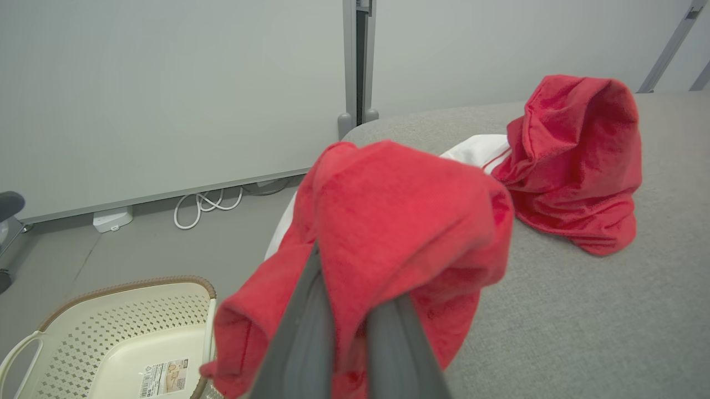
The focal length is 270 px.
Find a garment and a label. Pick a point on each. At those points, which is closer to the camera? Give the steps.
Garment: pixel (568, 172), depth ≈ 22.4 cm
Label: pixel (163, 374), depth ≈ 48.2 cm
Compare the depths: 22.4 < 48.2
Closer: garment
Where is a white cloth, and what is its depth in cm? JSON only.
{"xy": [477, 151], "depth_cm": 30.0}
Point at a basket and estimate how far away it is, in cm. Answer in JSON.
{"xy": [126, 341], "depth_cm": 51.4}
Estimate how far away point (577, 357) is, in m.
0.186
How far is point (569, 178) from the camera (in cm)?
22.6
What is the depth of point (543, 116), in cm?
21.2
